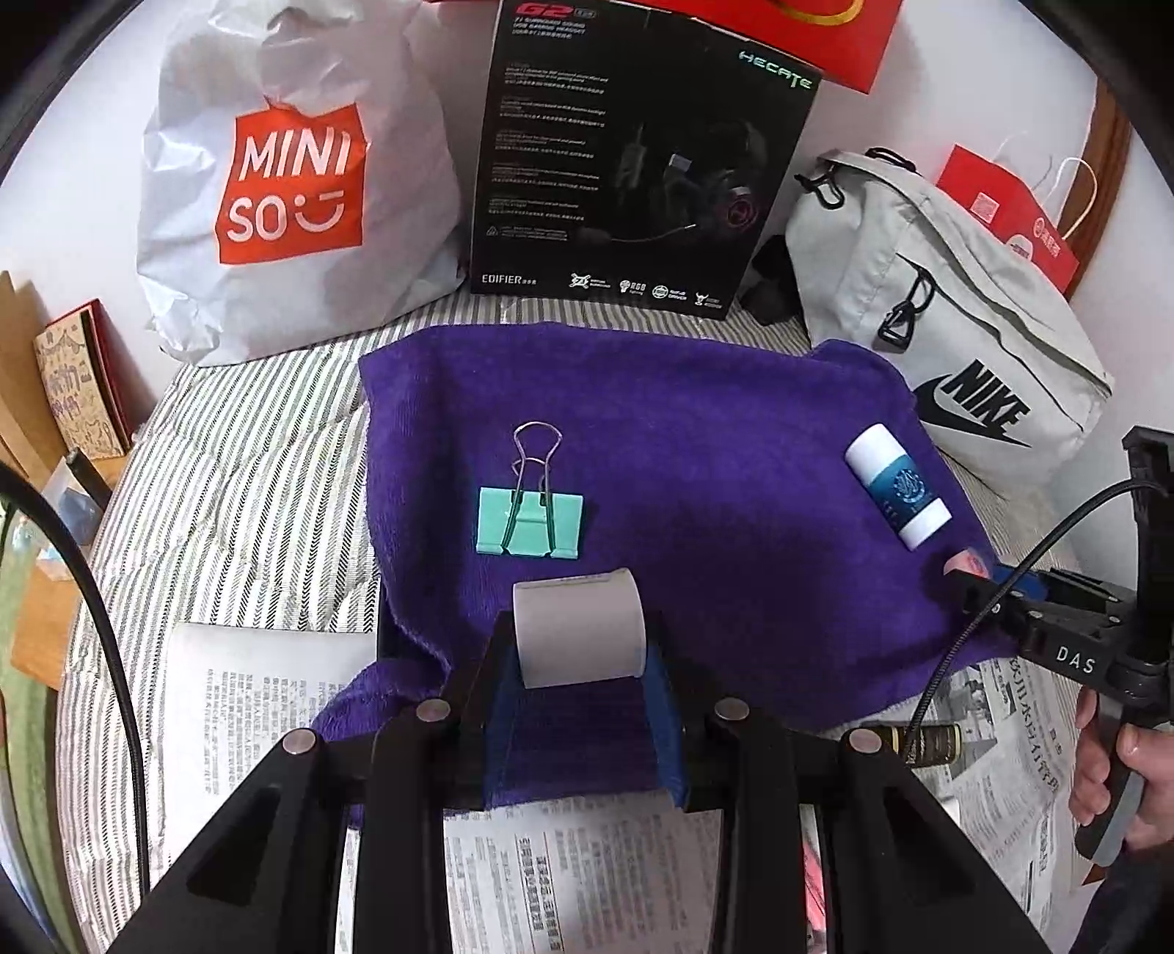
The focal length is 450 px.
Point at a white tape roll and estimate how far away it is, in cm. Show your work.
Position in the image: (580, 627)
Endpoints: (516, 637), (643, 620)
Apparent size = √((643 − 516)² + (637 − 620)²) = 128 px
True size ≈ 3.0 cm
Distance = focal length × true size ÷ apparent size = 450 × 3.0 ÷ 128 = 10.5 cm
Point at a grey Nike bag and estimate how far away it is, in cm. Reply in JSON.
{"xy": [899, 273], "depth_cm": 23.2}
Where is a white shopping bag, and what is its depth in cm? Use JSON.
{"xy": [299, 216], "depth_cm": 15.5}
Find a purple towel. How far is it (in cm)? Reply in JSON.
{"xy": [703, 455], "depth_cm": 23.5}
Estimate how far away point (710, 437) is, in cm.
24.4
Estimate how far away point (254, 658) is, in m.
0.139
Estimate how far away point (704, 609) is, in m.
0.183
